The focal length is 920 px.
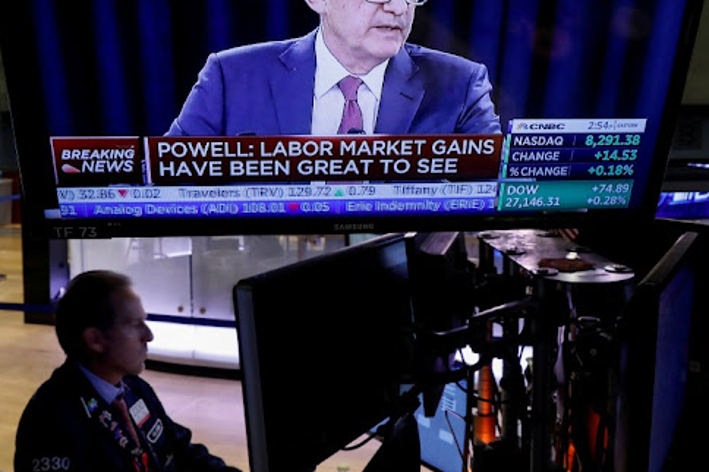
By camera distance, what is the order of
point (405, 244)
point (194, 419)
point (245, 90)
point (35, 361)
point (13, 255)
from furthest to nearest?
point (13, 255) → point (35, 361) → point (194, 419) → point (405, 244) → point (245, 90)

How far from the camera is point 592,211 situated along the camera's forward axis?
1.85 meters

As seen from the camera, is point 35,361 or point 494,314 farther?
point 35,361

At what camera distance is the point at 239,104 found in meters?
1.70

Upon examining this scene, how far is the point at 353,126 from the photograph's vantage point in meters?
1.72

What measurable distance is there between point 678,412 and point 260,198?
3.48 feet

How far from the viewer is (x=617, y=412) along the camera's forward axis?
165cm

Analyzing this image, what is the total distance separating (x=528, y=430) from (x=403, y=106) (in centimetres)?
87

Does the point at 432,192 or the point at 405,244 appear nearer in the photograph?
the point at 432,192

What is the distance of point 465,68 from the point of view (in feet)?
5.55

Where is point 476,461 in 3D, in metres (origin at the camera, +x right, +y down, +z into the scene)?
(0.29, 0.54, 2.20)

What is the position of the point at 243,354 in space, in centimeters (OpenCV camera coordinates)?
(-19, 21, 163)

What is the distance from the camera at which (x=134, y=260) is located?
23.3 ft

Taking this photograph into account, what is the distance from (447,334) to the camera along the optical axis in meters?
1.98

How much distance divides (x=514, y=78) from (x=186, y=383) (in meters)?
5.42

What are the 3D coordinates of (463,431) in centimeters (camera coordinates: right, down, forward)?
(30, 54, 254)

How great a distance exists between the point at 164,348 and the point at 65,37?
18.3 feet

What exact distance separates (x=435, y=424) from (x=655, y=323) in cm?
121

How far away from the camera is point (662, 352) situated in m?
1.63

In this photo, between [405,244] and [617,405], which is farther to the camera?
[405,244]

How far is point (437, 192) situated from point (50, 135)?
0.73 metres

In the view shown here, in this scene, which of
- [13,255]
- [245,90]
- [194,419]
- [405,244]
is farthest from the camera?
[13,255]

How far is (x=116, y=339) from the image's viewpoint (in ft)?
8.35
